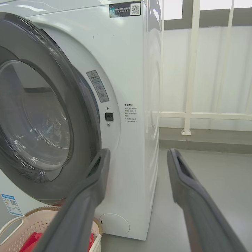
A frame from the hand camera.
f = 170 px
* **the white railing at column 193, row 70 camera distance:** 41.5 inches
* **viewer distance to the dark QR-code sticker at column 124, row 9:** 13.2 inches
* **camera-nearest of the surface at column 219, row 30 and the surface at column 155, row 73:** the surface at column 155, row 73
